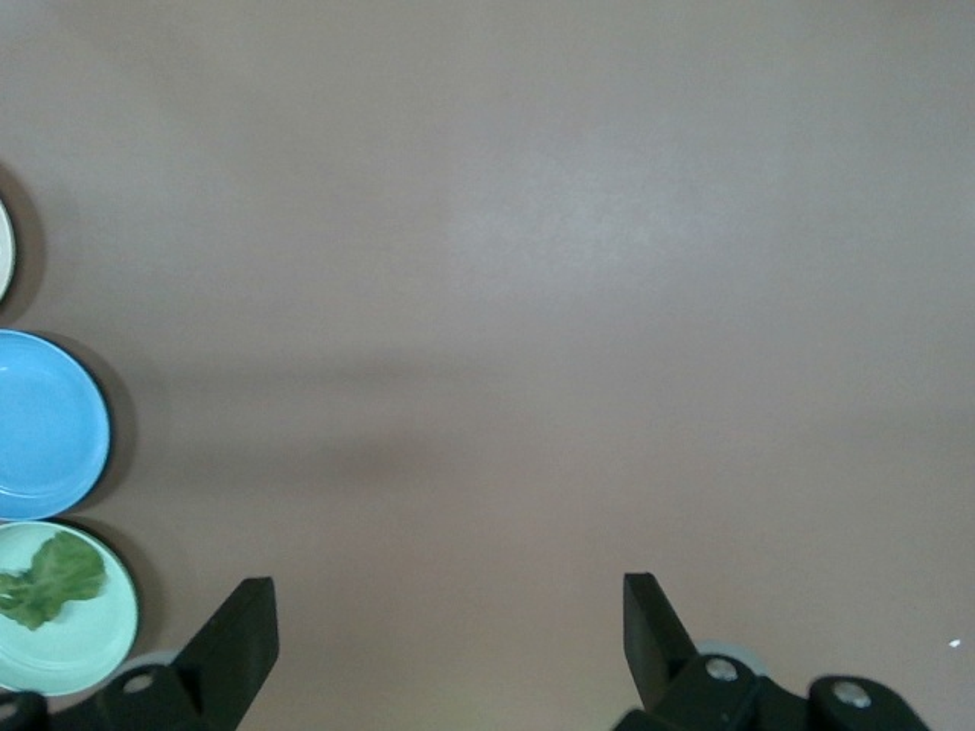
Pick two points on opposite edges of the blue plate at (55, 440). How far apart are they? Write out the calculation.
Actual size ≈ 17.6 cm
Edge pixels: (54, 346), (54, 513)
Size in pixels = 513 − 346 = 167 px
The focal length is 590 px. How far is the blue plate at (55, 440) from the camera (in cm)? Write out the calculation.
Distance from the camera = focal length × actual size ÷ size in pixels = 590 × 17.6 ÷ 167 = 62.2 cm
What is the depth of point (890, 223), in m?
0.594
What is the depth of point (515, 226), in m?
0.591
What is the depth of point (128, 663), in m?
0.654
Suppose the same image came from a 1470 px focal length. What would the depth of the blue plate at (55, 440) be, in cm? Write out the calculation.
Distance from the camera = focal length × actual size ÷ size in pixels = 1470 × 17.6 ÷ 167 = 154.9 cm
